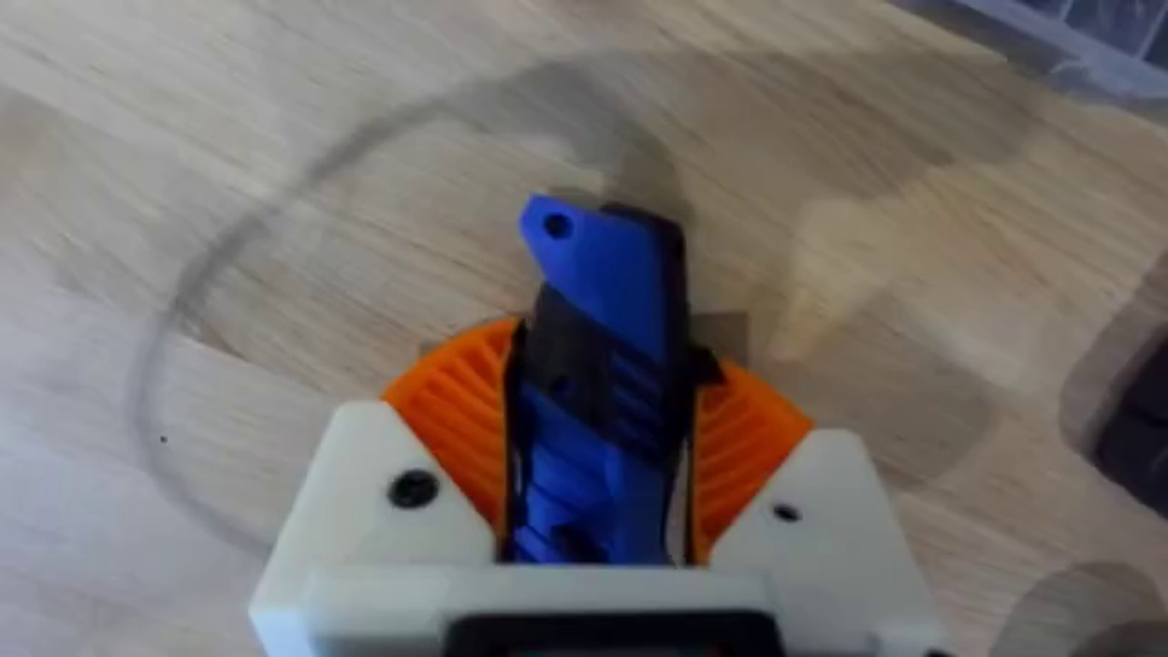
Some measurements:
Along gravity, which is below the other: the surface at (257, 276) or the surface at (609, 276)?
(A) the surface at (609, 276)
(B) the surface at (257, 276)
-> (B)
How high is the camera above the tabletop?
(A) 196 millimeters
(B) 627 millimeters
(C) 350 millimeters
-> (A)
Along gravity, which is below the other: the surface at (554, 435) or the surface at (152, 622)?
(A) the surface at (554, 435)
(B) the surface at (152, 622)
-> (B)
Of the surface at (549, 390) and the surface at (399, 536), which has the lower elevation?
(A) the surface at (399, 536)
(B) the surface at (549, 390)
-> (B)
